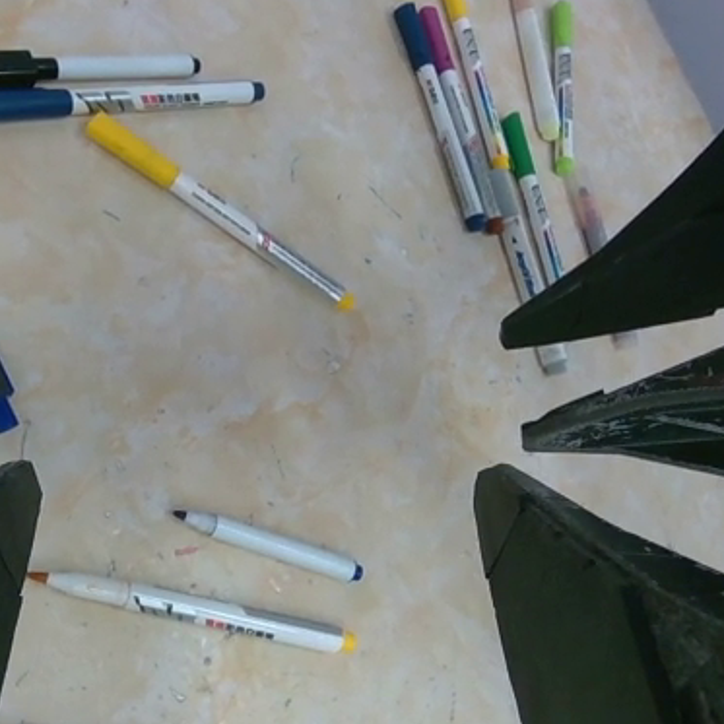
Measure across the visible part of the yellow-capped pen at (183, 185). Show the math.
True size ≈ 14.2 cm
Edges: (89, 120), (354, 304)
Size in pixels = √((354 − 89)² + (304 − 120)²) = 323 px
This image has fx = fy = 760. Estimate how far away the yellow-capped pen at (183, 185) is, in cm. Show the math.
Depth = focal length × true size / size in pixels = 760 × 14.2 / 323 = 33.4 cm
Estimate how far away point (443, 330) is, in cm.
39.3
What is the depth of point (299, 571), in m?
0.317
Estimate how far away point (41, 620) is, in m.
0.263
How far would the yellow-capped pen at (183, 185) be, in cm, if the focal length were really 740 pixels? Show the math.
Depth = focal length × true size / size in pixels = 740 × 14.2 / 323 = 32.5 cm
